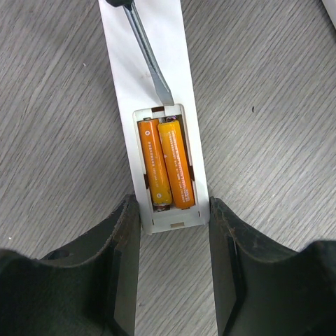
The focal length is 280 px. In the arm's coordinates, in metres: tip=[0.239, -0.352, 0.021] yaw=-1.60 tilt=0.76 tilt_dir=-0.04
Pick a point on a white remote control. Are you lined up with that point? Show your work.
White remote control: pixel (159, 42)
Where the gripper would land if lowered vertically: (175, 203)
Offset right in the picture: about -0.007 m
Offset up in the picture: about 0.078 m
Picture right, in the arm's axes = (cos(yaw), sin(yaw)) = (cos(-1.60), sin(-1.60)) = (-0.029, -1.000)
Picture up, in the arm's axes = (-sin(yaw), cos(yaw)) = (1.000, -0.029)
Move = offset right * picture right + offset up * picture up = -0.007 * (-0.029, -1.000) + 0.078 * (1.000, -0.029) = (0.078, 0.005) m
Goal = tip + move = (0.239, -0.352) + (0.078, 0.005) = (0.317, -0.347) m
Distance to move = sqrt(0.078^2 + 0.005^2) = 0.078 m
Lined up (within 0.02 m)? 0.078 >= 0.02, so no
